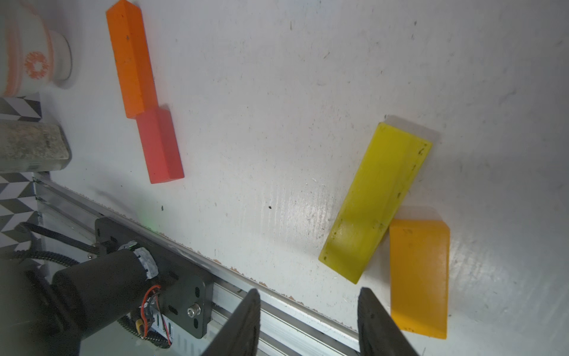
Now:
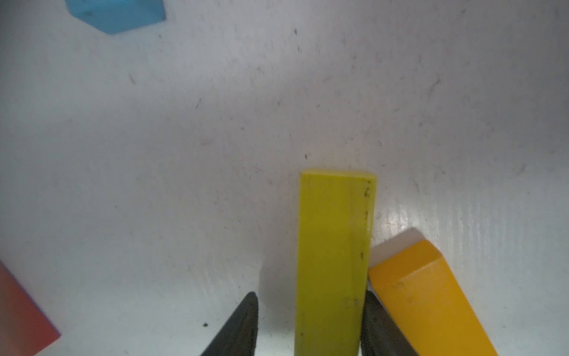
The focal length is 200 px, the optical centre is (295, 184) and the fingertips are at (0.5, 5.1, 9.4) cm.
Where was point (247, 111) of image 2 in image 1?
[357, 70]
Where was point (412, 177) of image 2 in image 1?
[459, 159]
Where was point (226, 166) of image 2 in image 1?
[327, 105]
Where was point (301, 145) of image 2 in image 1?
[385, 107]
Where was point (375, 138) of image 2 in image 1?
[443, 121]
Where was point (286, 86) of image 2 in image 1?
[391, 61]
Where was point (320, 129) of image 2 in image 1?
[404, 100]
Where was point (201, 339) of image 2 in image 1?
[263, 216]
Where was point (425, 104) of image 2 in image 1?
[494, 107]
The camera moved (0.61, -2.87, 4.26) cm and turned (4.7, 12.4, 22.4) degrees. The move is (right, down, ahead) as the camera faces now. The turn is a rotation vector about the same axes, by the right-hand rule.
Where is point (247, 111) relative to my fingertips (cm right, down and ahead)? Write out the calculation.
Same point in image 1: (357, 70)
Lens distortion: small, but non-square pixels can throw off triangulation
Estimated depth ~ 8.4 cm
Right of the camera ~ -2.0 cm
Down from the camera ~ -2.9 cm
From the fingertips = (right, down, depth) - fingertips = (-2.0, -2.9, 8.4) - (0.5, 5.1, 9.4) = (-2.5, -8.0, -1.0) cm
Between the fingers? no
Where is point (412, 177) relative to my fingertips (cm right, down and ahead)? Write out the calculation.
Same point in image 1: (459, 159)
Lens distortion: small
With the camera's turn undone = (459, 159) rotated by (-4.7, -12.4, -22.4) degrees = (381, 133)
Parallax in y = 133 - 177 = -44 px
Pixels from centre = 133 - 184 = -51 px
Depth = (focal length * move down - pixels from centre * move ahead) / parallax = (200 * (-2.87) - (-51) * 4.26) / (-44) = (-574 - (-217.26)) / (-44) = -356.74 / (-44) = 8.1 cm
Right of the camera = (x - centre x) * depth / focal length = (412 - 295) * 8.1 / 200 = 4.7 cm
Down from the camera = (y - centre y) * depth / focal length = (177 - 184) * 8.1 / 200 = -0.3 cm
From the fingertips = (right, down, depth) - fingertips = (4.7, -0.3, 8.1) - (0.5, 5.1, 9.4) = (4.2, -5.4, -1.3) cm
Between the fingers? no
